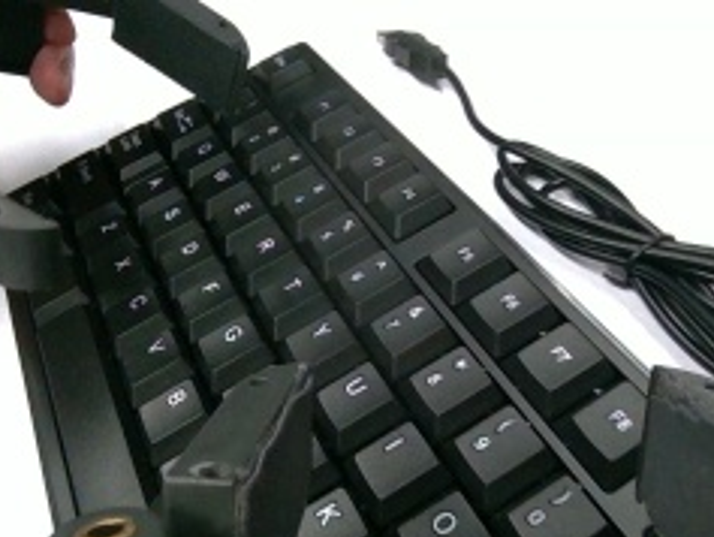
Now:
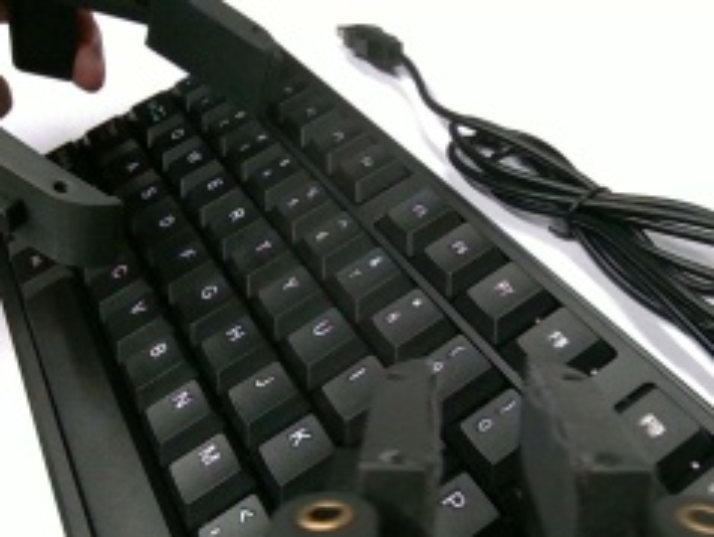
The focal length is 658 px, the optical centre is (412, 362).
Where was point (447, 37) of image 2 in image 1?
[494, 50]
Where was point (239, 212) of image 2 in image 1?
[268, 243]
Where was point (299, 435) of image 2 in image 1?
[329, 511]
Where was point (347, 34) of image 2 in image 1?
[388, 42]
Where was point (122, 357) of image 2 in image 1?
[137, 402]
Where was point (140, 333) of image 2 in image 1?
[157, 376]
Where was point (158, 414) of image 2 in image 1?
[174, 473]
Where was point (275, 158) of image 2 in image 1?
[309, 183]
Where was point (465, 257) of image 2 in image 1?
[516, 314]
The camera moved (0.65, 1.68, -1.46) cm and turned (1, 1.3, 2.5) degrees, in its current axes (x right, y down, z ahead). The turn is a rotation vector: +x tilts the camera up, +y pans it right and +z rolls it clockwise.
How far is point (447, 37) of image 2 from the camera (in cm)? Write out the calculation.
In image 1: (494, 50)
Lens distortion: small
Corrected for the turn = (494, 50) rotated by (-1, -1.3, -2.5) degrees = (465, 62)
Parallax in y = 62 - 37 = 25 px
Pixels from centre = 62 - 362 = -300 px
Depth = (focal length * move down - pixels from centre * move ahead) / parallax = (658 * 1.68 - (-300) * (-1.46)) / 25 = (1105.44 - 438) / 25 = 667.44 / 25 = 26.7 cm
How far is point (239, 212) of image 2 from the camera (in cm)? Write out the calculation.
In image 1: (268, 243)
Lens distortion: small
Corrected for the turn = (268, 243) rotated by (-1, -1.3, -2.5) degrees = (248, 261)
Parallax in y = 261 - 212 = 49 px
Pixels from centre = 261 - 362 = -101 px
Depth = (focal length * move down - pixels from centre * move ahead) / parallax = (658 * 1.68 - (-101) * (-1.46)) / 49 = (1105.44 - 147.46) / 49 = 957.98 / 49 = 19.6 cm
